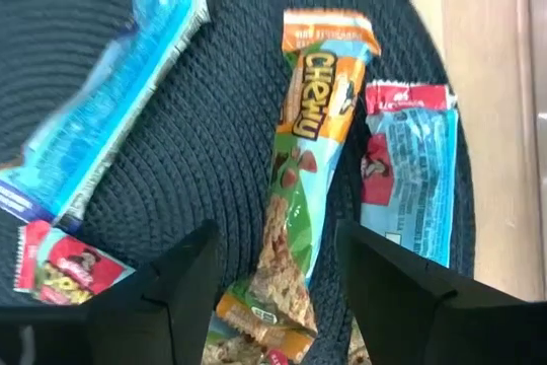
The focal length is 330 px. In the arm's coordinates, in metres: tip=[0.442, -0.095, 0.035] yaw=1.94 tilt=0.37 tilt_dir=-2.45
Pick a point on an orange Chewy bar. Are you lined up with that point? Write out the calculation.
Orange Chewy bar: at (301, 193)
Going straight down, the gripper lands at: (286, 230)
Error right in the picture ≈ 0.005 m
Error up in the picture ≈ 0.014 m
Picture right, in the arm's axes = (cos(yaw), sin(yaw)) = (cos(1.94), sin(1.94)) = (-0.361, 0.933)
Picture up, in the arm's axes = (-sin(yaw), cos(yaw)) = (-0.933, -0.361)
Move = error right · picture right + error up · picture up = 0.005 · (-0.361, 0.933) + 0.014 · (-0.933, -0.361) = (-0.015, 0.000) m
Goal = tip + move = (0.442, -0.095) + (-0.015, 0.000) = (0.427, -0.095) m
Length of the move = √((-0.015)² + 0.000²) = 0.015 m
Lined up (within 0.02 m)? 0.015 < 0.02, so yes
